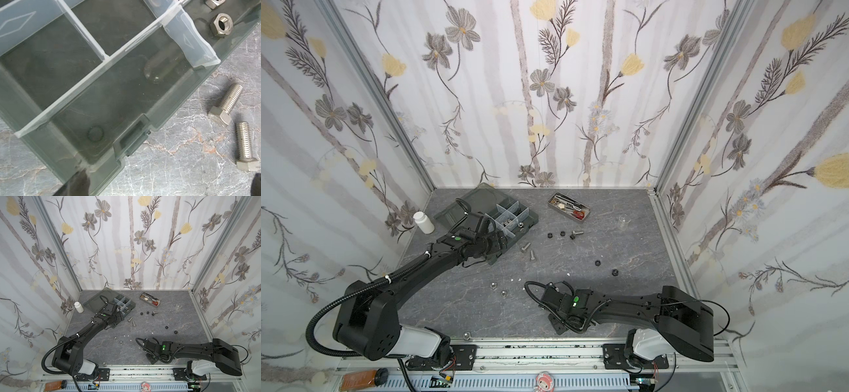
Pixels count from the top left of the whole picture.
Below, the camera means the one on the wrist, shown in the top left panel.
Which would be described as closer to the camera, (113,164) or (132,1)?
(113,164)

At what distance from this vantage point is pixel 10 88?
187 mm

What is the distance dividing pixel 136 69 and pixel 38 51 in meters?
0.091

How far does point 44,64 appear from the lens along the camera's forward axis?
19.4 centimetres

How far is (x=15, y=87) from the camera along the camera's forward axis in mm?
190

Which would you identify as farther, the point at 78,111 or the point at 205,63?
the point at 78,111

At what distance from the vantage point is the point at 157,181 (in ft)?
0.698

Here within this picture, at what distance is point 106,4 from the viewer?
19.7cm

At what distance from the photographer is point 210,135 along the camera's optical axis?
0.218 m

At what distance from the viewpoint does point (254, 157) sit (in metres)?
0.210

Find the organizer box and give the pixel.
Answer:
[156,122]

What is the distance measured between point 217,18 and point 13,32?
0.642 ft

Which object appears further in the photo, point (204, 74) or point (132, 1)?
point (132, 1)

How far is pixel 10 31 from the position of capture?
16.5cm

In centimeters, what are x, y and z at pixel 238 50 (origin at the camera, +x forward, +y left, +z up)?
(21.8, -13.8, 5.5)

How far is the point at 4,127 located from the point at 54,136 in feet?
0.140

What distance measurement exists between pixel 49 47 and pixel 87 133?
8.4cm

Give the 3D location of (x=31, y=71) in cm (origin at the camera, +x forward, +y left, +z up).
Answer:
(19.4, 8.6, 2.4)
